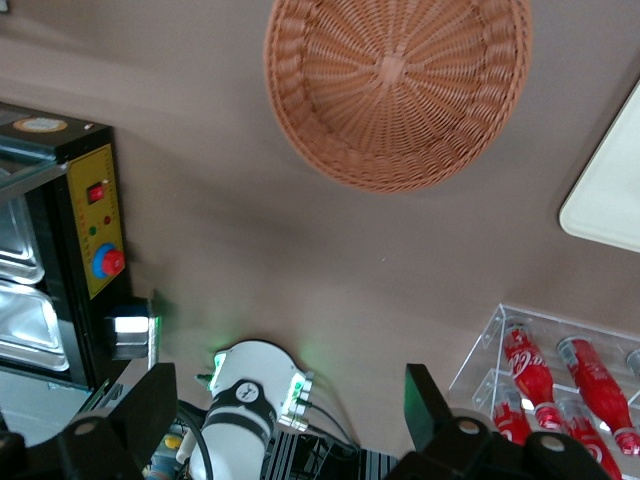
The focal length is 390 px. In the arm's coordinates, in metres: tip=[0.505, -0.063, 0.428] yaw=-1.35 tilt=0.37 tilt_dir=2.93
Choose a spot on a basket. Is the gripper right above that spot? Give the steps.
Basket: pixel (392, 92)
Where the gripper would land: (359, 137)
Offset right in the picture ≈ 0.040 m
Offset up in the picture ≈ 0.058 m
Picture right, in the arm's axes = (cos(yaw), sin(yaw)) = (cos(-1.35), sin(-1.35)) = (0.219, -0.976)
Picture up, in the arm's axes = (-sin(yaw), cos(yaw)) = (0.976, 0.219)
Move = offset right · picture right + offset up · picture up = 0.040 · (0.219, -0.976) + 0.058 · (0.976, 0.219) = (0.065, -0.026) m
Goal = tip + move = (0.505, -0.063) + (0.065, -0.026) = (0.570, -0.089) m
Distance to move = √(0.065² + (-0.026)²) = 0.070 m
Lined up (within 0.02 m)? 0.070 ≥ 0.02, so no
